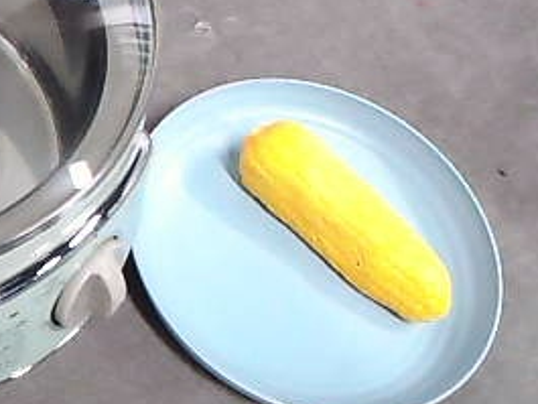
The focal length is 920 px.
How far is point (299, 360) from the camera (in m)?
0.45
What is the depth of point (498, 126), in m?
0.56
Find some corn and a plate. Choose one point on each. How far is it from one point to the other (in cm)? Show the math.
Corn: pixel (291, 167), depth ~ 46.7 cm
Plate: pixel (264, 313), depth ~ 45.5 cm
Offset in the image plane ~ 7.6 cm
Depth offset = 46.7 - 45.5 = 1.2 cm
Distance = sqrt(offset in the image plane**2 + depth offset**2) = sqrt(7.6**2 + 1.2**2) = 7.7 cm
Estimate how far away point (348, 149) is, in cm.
51.0
